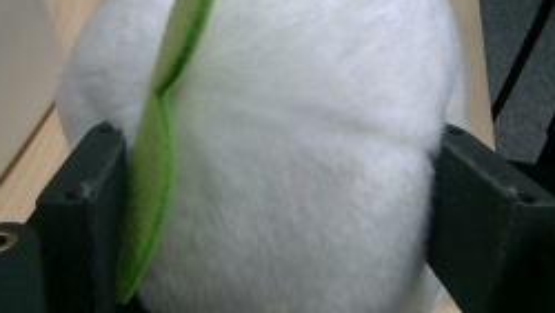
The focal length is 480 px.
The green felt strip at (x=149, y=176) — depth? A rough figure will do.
about 8cm
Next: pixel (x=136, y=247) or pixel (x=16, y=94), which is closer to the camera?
pixel (x=136, y=247)
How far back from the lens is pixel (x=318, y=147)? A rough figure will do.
about 8cm
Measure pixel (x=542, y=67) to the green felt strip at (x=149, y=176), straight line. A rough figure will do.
about 143cm
